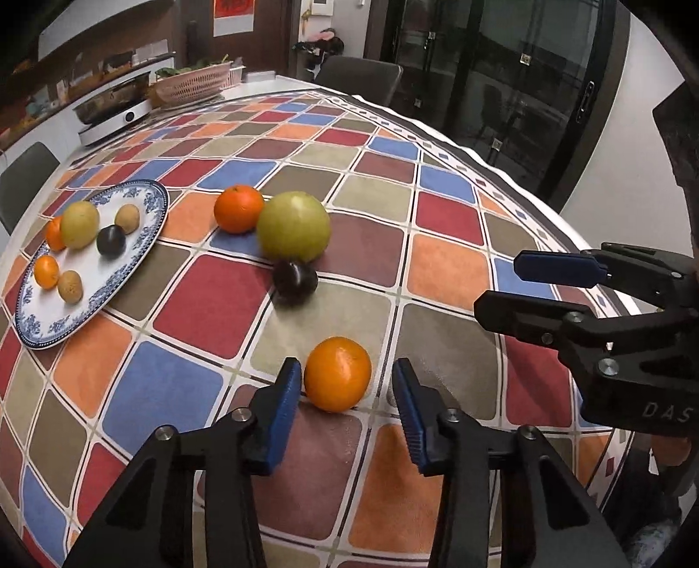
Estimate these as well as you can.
Question: Jaw opening for the dark fruit near (295, 278)? Report lengths in inches. Tell me briefly.
Answer: The dark fruit near (295, 278): about 1.0 inches.

Question: distance camera the dark fruit near (295, 278)
Report lengths in inches. Answer in a sentence.
Answer: I'd estimate 5.7 inches.

Question: Let me know the depth of the yellow-green fruit near (292, 229). Report lengths in inches. Tell me briefly.
Answer: Somewhere near 5.9 inches.

